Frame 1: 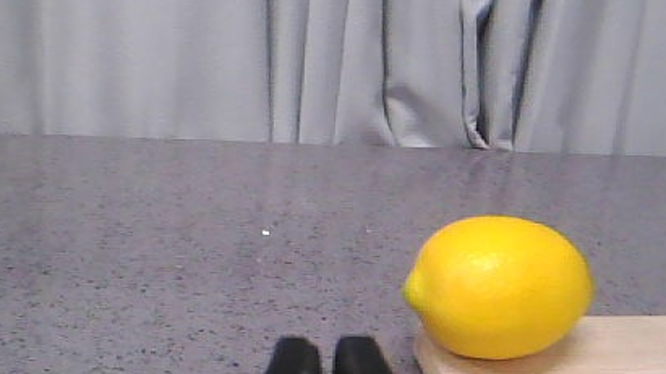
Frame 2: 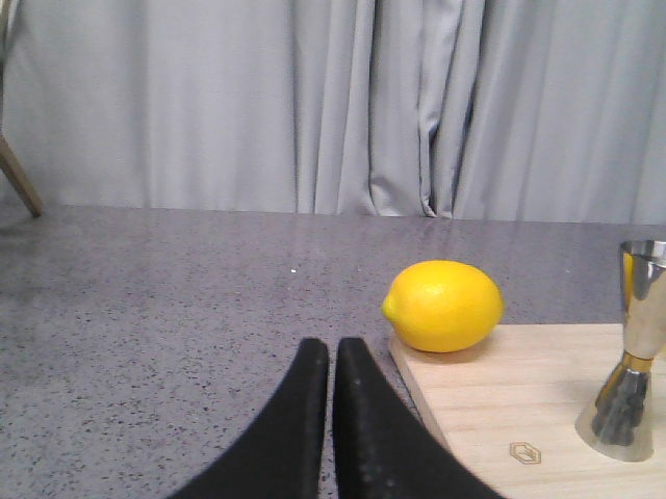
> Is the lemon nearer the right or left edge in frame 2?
right
